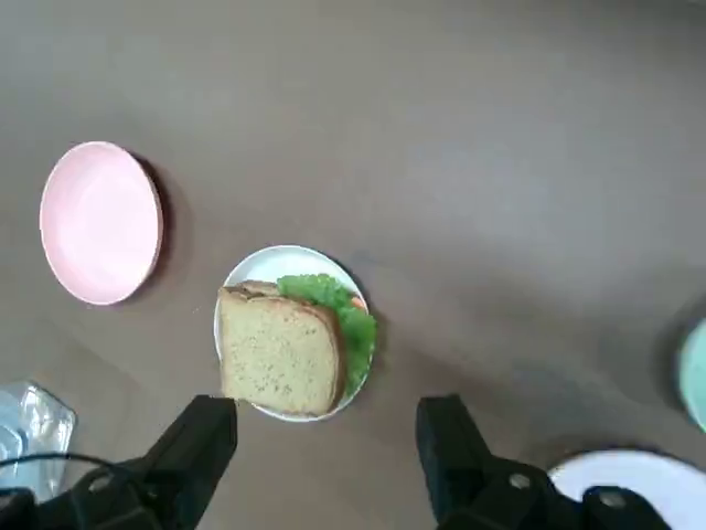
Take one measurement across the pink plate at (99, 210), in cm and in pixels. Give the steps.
Real span ~ 19.8 cm
Opposite edges: (100, 142), (100, 304)
Span in pixels = 304 - 142 = 162 px
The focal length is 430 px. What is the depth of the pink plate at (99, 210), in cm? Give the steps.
Distance from the camera = focal length * real span / span in pixels = 430 * 19.8 / 162 = 52.6 cm
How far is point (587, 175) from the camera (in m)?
0.36
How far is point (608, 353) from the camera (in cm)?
35.9
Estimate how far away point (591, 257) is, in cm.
36.0
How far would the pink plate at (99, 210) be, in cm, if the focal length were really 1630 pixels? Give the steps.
Distance from the camera = focal length * real span / span in pixels = 1630 * 19.8 / 162 = 199.2 cm
